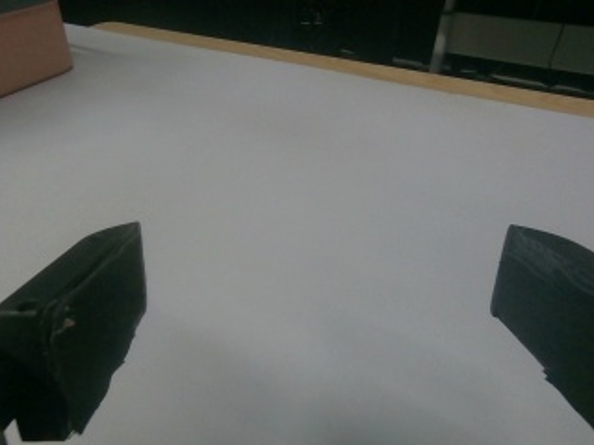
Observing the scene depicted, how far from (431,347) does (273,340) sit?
74 millimetres

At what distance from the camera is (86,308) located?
0.065 m

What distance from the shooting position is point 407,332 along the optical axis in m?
0.197

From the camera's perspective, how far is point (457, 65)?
182.9 cm

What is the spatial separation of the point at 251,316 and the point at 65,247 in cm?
12.5

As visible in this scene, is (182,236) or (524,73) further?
(524,73)

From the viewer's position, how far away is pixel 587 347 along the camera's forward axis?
6.8cm

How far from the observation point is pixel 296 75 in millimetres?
447

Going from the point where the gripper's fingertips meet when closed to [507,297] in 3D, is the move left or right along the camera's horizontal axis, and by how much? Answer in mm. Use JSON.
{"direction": "right", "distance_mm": 41}

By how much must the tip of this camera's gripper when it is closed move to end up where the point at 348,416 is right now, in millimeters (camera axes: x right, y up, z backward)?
(17, -73, -54)

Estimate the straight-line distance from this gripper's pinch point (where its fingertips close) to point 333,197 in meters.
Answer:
0.168

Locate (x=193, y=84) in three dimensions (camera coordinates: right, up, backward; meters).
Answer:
(-0.110, 0.148, -0.425)

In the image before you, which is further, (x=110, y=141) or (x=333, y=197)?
(x=110, y=141)

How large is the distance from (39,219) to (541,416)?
0.964 ft

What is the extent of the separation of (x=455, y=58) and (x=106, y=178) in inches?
68.93

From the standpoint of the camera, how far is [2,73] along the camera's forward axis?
1.275 ft

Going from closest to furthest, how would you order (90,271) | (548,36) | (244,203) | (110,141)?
(90,271)
(244,203)
(110,141)
(548,36)

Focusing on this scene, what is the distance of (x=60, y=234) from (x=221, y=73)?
0.906 feet

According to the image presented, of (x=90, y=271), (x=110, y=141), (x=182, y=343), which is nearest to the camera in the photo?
(x=90, y=271)

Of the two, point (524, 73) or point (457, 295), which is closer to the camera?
point (457, 295)

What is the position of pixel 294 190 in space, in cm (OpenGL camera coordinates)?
(-0.2, 2.3, -28.3)

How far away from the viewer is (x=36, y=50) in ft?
1.347

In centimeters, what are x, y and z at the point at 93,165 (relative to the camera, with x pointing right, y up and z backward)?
(-15.8, 4.4, -30.5)

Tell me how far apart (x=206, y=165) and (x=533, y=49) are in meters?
1.619

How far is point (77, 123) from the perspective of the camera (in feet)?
1.176

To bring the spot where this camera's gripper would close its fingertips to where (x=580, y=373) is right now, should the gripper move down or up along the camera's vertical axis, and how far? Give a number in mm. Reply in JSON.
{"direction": "down", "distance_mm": 19}

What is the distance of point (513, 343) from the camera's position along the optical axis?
193mm
